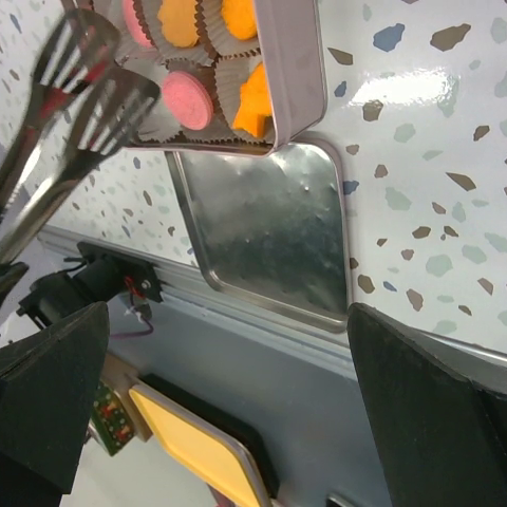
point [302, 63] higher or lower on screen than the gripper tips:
higher
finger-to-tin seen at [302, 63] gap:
18 cm
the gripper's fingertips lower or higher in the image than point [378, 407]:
higher
